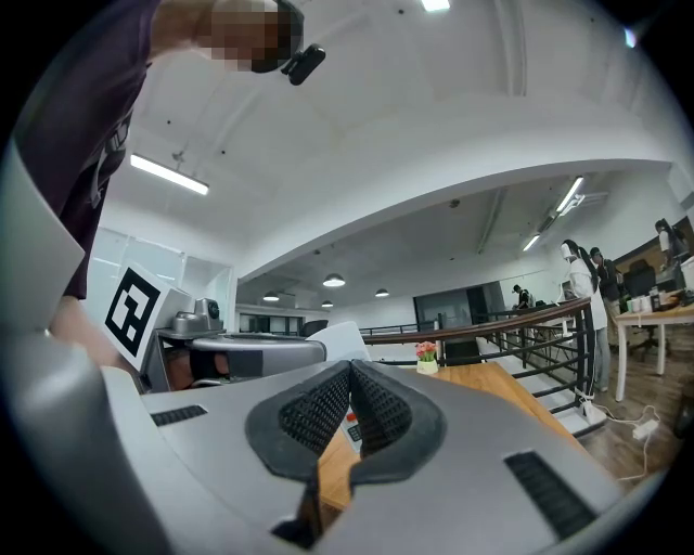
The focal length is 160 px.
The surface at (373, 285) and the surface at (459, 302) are 12.7 feet apart.
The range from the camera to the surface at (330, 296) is 26.5 feet.
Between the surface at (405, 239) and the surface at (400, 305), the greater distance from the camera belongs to the surface at (400, 305).
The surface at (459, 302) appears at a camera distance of 20.4 feet.
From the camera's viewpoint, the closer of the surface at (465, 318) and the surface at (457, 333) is the surface at (457, 333).
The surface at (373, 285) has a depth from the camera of 24.0 feet.
